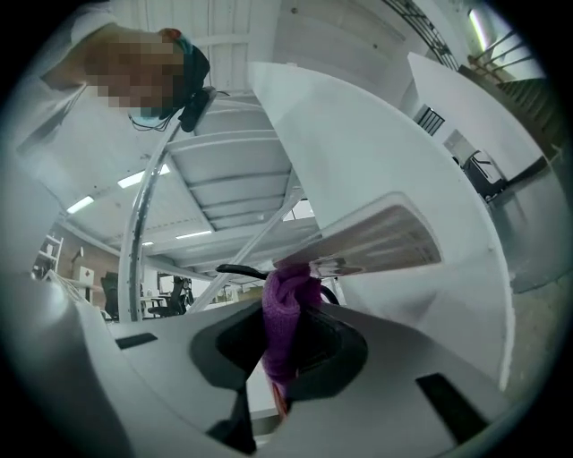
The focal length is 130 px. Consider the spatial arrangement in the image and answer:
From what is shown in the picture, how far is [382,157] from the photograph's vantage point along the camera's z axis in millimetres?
105

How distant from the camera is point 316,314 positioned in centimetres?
7.6

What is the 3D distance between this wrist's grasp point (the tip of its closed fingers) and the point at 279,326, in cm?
2.9

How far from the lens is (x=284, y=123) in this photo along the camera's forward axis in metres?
0.32

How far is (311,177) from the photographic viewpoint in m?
0.26

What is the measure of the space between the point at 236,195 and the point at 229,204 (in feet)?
0.32

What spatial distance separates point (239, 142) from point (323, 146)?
1.464ft

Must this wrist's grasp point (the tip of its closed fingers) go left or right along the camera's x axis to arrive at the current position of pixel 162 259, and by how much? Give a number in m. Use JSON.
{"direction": "left", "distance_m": 0.364}

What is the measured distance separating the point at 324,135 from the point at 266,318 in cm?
24.5

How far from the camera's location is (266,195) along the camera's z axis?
0.86 meters

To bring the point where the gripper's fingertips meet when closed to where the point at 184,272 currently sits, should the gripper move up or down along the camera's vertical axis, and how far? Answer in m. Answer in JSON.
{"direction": "down", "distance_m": 0.114}

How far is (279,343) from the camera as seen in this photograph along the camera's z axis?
8.4 centimetres

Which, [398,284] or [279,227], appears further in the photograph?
[279,227]

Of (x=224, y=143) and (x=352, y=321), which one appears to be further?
(x=224, y=143)

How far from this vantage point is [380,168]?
11.1 cm

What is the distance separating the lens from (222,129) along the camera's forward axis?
0.72 metres

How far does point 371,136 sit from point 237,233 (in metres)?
0.30

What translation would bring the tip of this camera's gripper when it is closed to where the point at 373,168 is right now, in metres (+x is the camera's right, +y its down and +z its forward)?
(0.102, -0.118, 0.013)

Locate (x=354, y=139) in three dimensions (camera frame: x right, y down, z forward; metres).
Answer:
(0.084, -0.108, 0.132)

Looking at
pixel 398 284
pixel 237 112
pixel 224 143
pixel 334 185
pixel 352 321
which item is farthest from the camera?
pixel 237 112

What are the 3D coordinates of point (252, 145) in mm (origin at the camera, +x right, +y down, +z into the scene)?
(-132, -369, 519)

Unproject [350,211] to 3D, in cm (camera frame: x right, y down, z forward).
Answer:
(9.0, -2.5, 16.9)

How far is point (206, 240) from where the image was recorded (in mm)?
293

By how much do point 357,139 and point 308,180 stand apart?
14.7 centimetres

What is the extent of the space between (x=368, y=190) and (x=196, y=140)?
1.901 ft

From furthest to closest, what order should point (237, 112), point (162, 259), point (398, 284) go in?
1. point (237, 112)
2. point (162, 259)
3. point (398, 284)

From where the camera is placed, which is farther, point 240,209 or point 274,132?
point 240,209
